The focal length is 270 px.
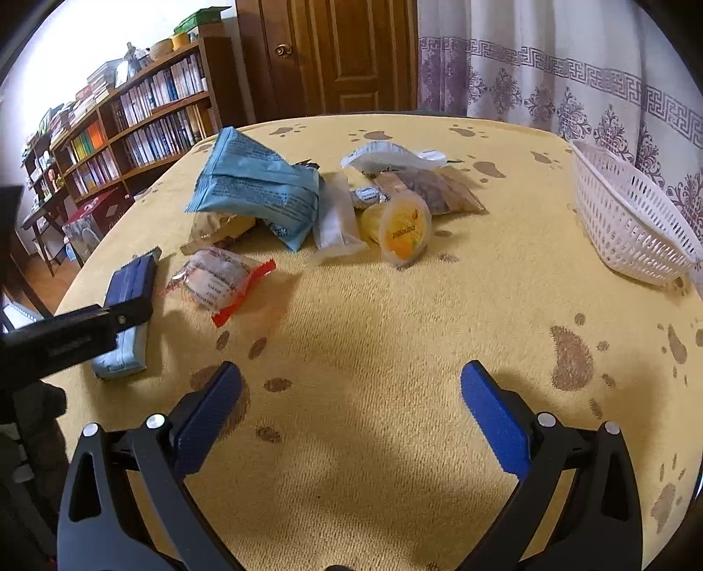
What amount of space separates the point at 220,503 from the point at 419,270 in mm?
183

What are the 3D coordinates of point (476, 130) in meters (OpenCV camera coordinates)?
(0.215, -0.267, 0.366)

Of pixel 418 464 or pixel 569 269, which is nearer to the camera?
pixel 418 464

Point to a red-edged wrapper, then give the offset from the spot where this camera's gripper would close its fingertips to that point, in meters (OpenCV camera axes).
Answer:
[220,281], offset (-0.078, -0.040, 0.019)

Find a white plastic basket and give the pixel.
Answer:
[628,215]

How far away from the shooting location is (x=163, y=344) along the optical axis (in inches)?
5.99

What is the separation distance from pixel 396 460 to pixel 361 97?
1.33 metres

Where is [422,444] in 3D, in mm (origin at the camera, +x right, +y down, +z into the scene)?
(34, 73, 108)

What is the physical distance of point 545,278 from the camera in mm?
162

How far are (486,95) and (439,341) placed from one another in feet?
2.44

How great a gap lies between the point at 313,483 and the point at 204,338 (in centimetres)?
11.0

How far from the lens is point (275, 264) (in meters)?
0.18

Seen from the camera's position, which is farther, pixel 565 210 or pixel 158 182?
pixel 158 182

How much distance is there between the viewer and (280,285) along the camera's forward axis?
17.8 cm

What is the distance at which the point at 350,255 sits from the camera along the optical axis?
0.624 feet

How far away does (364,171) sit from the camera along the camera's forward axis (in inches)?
9.90

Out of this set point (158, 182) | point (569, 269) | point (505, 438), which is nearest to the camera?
point (505, 438)

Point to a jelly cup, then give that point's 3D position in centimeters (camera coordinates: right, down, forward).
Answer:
[404, 229], at (3.6, -3.8, 17.1)

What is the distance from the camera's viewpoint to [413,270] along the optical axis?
17.6 centimetres

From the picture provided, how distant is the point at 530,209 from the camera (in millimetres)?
216
